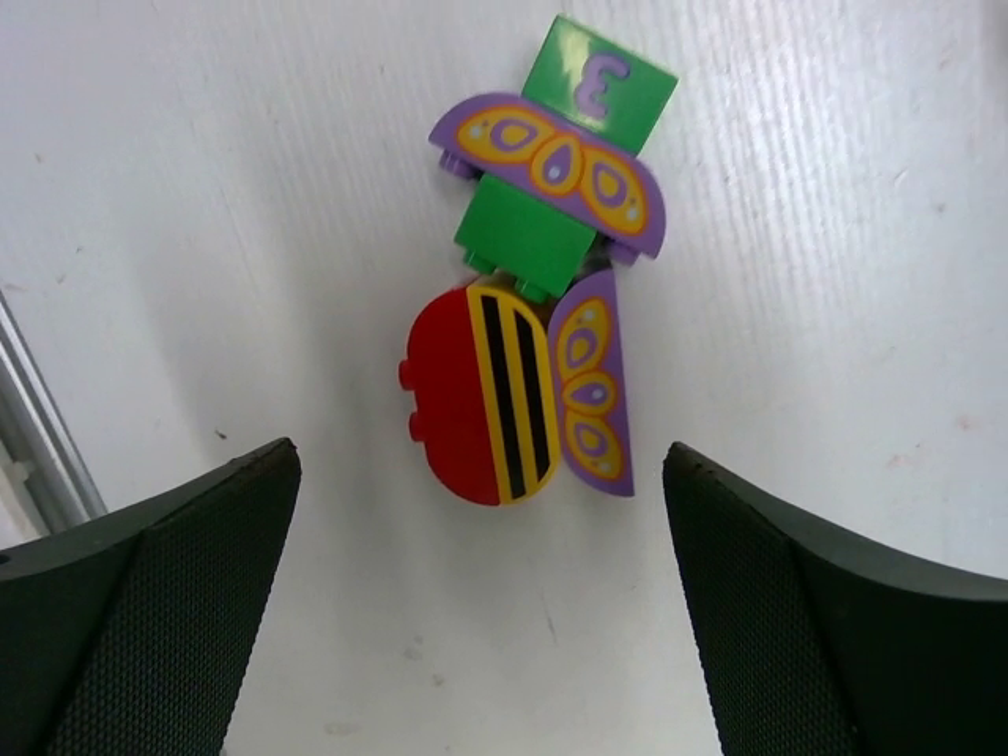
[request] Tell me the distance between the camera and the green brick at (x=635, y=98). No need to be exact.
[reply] ~142mm
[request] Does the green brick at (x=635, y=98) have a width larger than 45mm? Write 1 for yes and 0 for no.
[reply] 0
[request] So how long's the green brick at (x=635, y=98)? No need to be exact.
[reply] ~31mm
